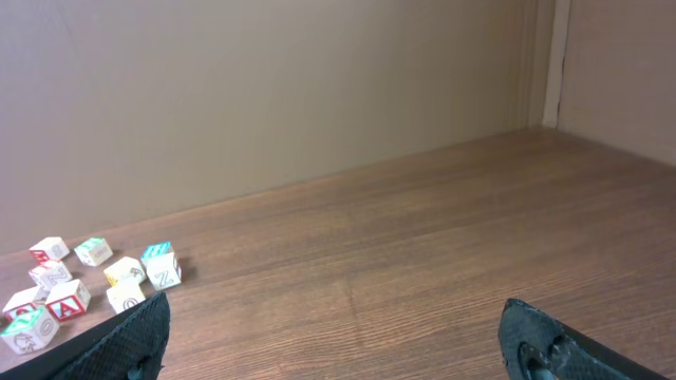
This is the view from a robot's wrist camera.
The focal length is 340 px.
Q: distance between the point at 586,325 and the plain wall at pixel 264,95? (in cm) 51.3 cm
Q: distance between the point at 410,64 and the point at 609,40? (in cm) 33.3 cm
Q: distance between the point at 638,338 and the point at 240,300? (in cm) 35.9 cm
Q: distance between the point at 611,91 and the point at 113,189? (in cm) 87.0 cm
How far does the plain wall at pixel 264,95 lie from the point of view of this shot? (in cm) 57.1 cm
